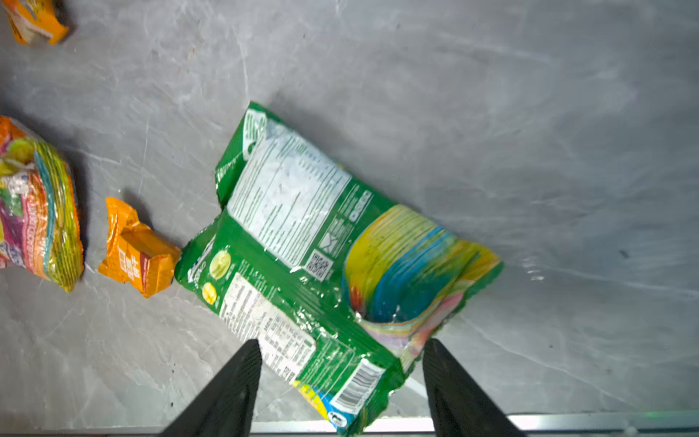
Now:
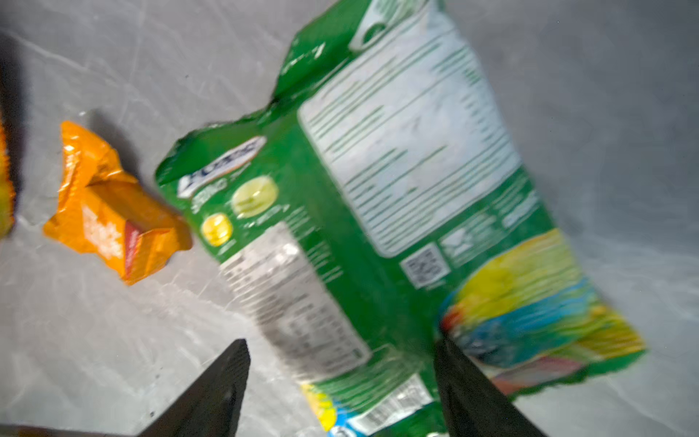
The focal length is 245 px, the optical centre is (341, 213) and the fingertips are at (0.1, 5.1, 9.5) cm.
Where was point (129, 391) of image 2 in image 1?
[156, 387]
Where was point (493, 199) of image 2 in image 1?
[337, 208]
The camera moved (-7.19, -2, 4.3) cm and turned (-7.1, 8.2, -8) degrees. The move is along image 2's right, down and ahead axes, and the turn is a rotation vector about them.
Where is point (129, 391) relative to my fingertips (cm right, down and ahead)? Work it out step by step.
Same point in image 1: (156, 387)
Lens distortion: small
With the camera's turn undone = (156, 387) rotated by (7.1, -8.2, 8) degrees = (88, 334)
Parallax in y = 334 - 391 = -57 px
Pixels from centre = 334 - 213 = 121 px
Depth = (focal length * move down - pixels from centre * move ahead) / parallax = (245 * (-2) - 121 * 4.3) / (-57) = (-490 - 520.3) / (-57) = -1010.3 / (-57) = 17.7 cm
Right of the camera: about -15.3 cm
Down from the camera: about 12.0 cm
From the fingertips = (right, down, depth) - fingertips = (-15.3, 12.0, 17.7) - (0.1, 5.1, 9.5) = (-15.4, 6.9, 8.2) cm
Is that point where the fingertips would close? no
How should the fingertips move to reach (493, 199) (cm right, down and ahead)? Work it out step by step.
Same point in image 1: (337, 208)
Lens distortion: small
With the camera's turn undone = (337, 208) rotated by (7.1, -8.2, 8) degrees = (304, 174)
Parallax in x = 304 - 493 = -189 px
Pixels from centre = 304 - 341 = -37 px
Depth = (focal length * move right - pixels from centre * move ahead) / parallax = (245 * (-7.19) - (-37) * 4.3) / (-189) = (-1761.55 - (-159.1)) / (-189) = -1602.45 / (-189) = 8.5 cm
Right of the camera = (x - centre x) * depth / focal length = (493 - 341) * 8.5 / 245 = 5.3 cm
Down from the camera = (y - centre y) * depth / focal length = (199 - 213) * 8.5 / 245 = -0.5 cm
From the fingertips = (right, down, depth) - fingertips = (5.3, -0.5, 8.5) - (0.1, 5.1, 9.5) = (5.2, -5.6, -1.0) cm
Is that point where the fingertips would close? no
